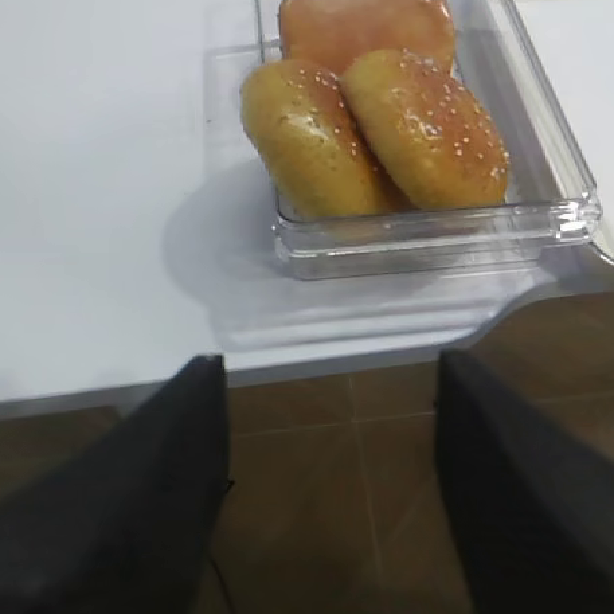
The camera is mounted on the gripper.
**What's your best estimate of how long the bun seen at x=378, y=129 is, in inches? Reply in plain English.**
Physically, the bun seen at x=378, y=129 is about 3.0 inches in length.

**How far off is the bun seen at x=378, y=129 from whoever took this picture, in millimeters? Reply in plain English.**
The distance between the lens and the bun seen at x=378, y=129 is 256 millimeters.

